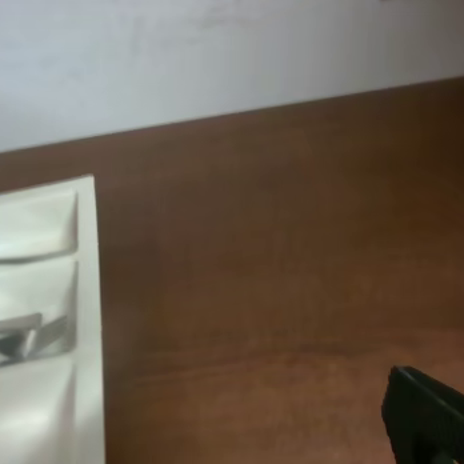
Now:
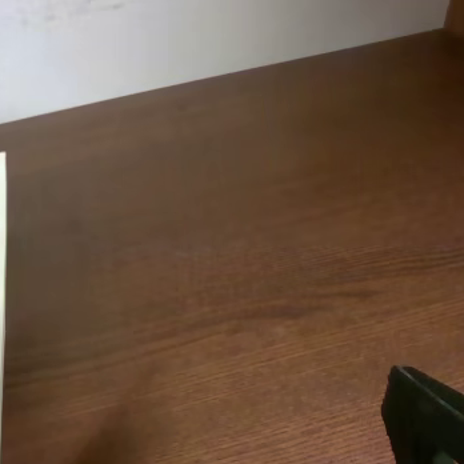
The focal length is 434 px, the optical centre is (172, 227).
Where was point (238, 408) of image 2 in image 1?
[291, 432]
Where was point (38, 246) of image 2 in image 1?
[118, 263]
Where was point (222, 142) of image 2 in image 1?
[286, 176]
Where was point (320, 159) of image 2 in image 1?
[379, 203]
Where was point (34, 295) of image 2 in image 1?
[116, 309]
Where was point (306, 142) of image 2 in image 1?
[366, 183]
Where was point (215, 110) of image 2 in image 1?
[280, 141]
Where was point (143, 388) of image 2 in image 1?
[210, 404]
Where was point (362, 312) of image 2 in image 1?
[407, 359]
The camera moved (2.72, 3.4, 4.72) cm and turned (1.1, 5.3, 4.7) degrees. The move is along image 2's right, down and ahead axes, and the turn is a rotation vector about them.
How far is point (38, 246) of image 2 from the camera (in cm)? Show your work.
Same point in image 1: (118, 263)
Lens distortion: small
Without the rotation = (118, 263) rotated by (-1.1, -5.3, -4.7) degrees = (80, 278)
Parallax in x = 80 - 38 = 42 px
Pixels from centre = 80 - 172 = -92 px
Depth = (focal length * move right - pixels from centre * move ahead) / parallax = (434 * 2.72 - (-92) * 4.72) / 42 = (1180.48 - (-434.24)) / 42 = 1614.72 / 42 = 38.4 cm
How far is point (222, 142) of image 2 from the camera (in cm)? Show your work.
Same point in image 1: (286, 176)
Lens distortion: small
Without the rotation = (286, 176) rotated by (-1.1, -5.3, -4.7) degrees = (240, 178)
Parallax in y = 178 - 142 = 36 px
Pixels from centre = 178 - 227 = -49 px
Depth = (focal length * move down - pixels from centre * move ahead) / parallax = (434 * 3.4 - (-49) * 4.72) / 36 = (1475.6 - (-231.28)) / 36 = 1706.88 / 36 = 47.4 cm
